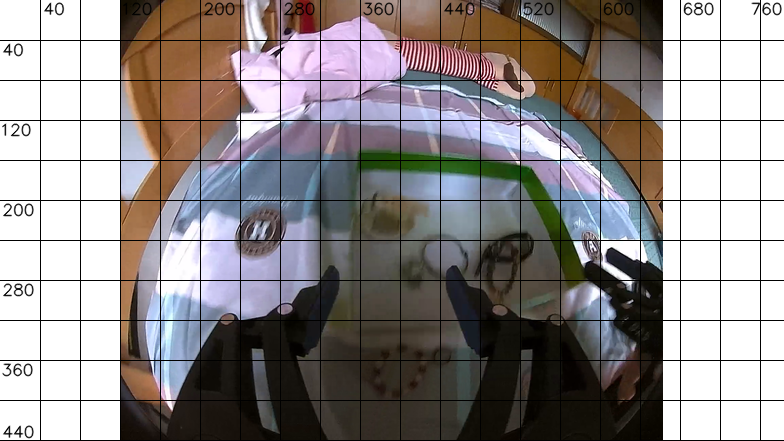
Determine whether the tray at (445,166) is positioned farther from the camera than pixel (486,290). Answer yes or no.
yes
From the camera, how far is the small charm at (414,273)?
9.1 in
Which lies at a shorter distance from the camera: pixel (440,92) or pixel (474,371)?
pixel (474,371)
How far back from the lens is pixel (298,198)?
11.1 in
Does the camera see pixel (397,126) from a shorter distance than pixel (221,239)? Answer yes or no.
no
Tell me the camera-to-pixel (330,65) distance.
17.3 in
